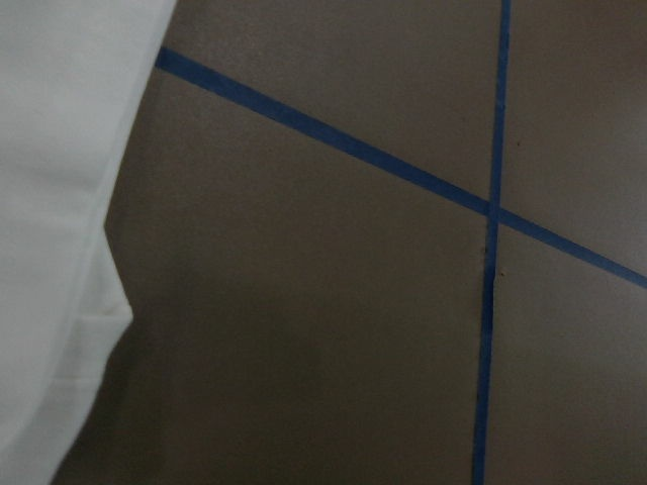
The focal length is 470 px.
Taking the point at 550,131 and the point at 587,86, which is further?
the point at 587,86

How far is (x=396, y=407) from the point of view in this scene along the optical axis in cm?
22.8

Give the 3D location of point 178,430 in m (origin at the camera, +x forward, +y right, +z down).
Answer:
(0.170, -0.053, 0.069)

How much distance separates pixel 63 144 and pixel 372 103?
153mm

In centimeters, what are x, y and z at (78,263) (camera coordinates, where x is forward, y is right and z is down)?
(15.6, -8.2, 0.7)

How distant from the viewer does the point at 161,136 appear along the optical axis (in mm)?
183

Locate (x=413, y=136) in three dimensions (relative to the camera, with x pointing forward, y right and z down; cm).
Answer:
(26.5, 5.0, -5.9)

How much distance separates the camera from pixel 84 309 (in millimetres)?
155

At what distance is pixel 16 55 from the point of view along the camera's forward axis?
15.7 cm

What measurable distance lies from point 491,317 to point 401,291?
73mm

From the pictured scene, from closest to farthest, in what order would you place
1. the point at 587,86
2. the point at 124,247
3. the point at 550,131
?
the point at 124,247
the point at 550,131
the point at 587,86

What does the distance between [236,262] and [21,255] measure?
74 mm

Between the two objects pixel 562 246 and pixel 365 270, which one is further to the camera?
pixel 562 246

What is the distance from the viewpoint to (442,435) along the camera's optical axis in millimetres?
242

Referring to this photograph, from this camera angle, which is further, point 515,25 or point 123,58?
point 515,25

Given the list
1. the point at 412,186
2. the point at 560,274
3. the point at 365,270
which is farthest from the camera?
the point at 560,274

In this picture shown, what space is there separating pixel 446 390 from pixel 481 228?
0.328 ft

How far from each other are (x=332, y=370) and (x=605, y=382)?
242 mm

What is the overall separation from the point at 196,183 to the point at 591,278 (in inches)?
11.99

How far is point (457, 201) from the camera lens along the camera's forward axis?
0.909 ft

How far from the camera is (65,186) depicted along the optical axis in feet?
0.518

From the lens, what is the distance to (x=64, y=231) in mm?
155

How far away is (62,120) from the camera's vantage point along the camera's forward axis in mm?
160
